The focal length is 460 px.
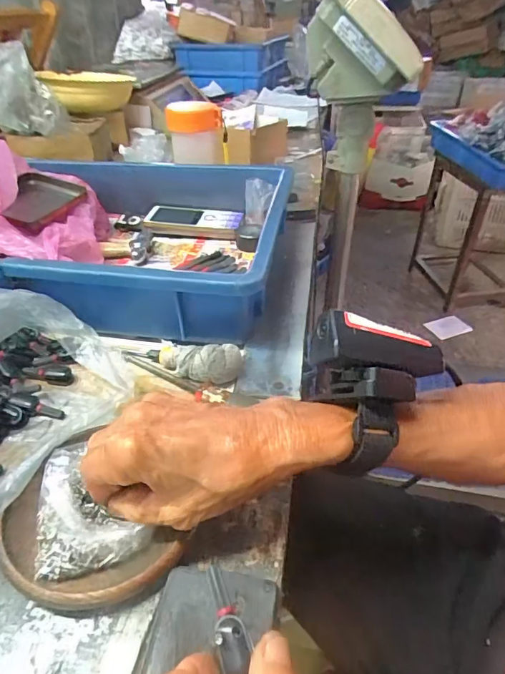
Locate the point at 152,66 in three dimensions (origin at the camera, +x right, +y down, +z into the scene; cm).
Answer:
(-29.2, -78.6, 133.7)

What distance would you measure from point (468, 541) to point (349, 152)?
60.1 centimetres

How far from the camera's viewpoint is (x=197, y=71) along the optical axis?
134.4cm

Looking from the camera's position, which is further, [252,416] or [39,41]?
[39,41]

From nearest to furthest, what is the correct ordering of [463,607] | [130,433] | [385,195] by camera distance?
[130,433], [463,607], [385,195]

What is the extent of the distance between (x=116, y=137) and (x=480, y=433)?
859 mm

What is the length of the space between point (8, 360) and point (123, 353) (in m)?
0.09

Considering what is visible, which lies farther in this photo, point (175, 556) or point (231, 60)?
point (231, 60)

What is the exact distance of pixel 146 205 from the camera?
60.6 centimetres

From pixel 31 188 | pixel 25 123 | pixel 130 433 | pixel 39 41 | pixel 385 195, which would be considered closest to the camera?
pixel 130 433

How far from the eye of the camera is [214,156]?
0.67 meters

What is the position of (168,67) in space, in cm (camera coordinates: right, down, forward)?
(-24.6, -78.7, 134.5)

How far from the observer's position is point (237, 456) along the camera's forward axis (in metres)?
0.23

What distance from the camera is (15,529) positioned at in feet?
0.86

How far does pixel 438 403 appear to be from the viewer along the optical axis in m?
0.27

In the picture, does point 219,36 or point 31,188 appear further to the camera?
point 219,36

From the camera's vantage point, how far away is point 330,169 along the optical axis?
76.5cm

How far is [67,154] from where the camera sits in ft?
2.60

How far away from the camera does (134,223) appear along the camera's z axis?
0.60 metres

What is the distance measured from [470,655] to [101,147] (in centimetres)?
84.7

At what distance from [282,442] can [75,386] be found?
0.701ft

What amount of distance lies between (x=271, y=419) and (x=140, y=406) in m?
0.07

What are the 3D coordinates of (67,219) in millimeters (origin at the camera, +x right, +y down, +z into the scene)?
(-204, -130, 509)
